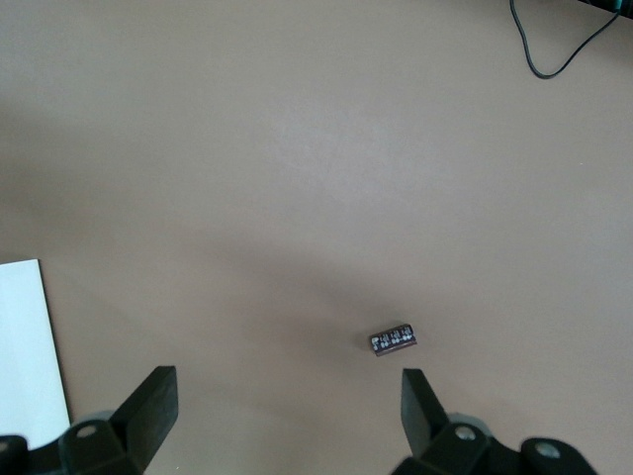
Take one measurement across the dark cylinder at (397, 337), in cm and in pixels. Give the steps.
Actual size ~ 6.4 cm
Edge pixels: (371, 347), (414, 332)
Size in pixels = sqrt((414 - 371)**2 + (347 - 332)**2) = 46 px
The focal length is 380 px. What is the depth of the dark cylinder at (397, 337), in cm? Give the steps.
Depth = focal length * actual size / size in pixels = 380 * 6.4 / 46 = 52.9 cm
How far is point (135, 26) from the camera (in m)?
0.545
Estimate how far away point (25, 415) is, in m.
0.529
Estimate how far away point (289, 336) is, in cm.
57.6
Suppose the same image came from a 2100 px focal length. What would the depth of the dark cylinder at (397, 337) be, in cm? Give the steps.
Depth = focal length * actual size / size in pixels = 2100 * 6.4 / 46 = 292.2 cm
